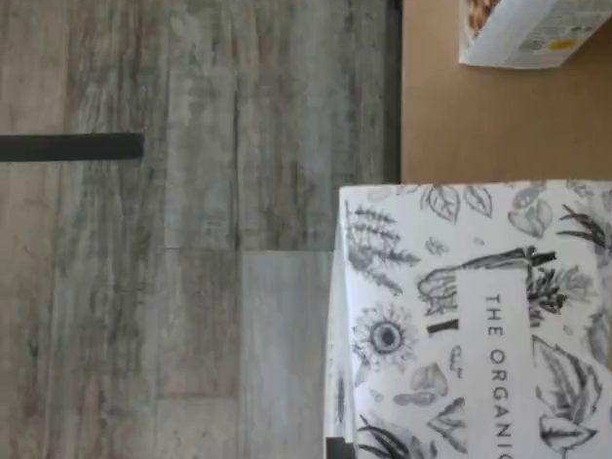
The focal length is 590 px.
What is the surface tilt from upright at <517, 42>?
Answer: 1°.
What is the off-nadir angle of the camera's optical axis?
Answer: 8°.
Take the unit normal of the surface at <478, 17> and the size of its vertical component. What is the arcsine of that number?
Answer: 1°.
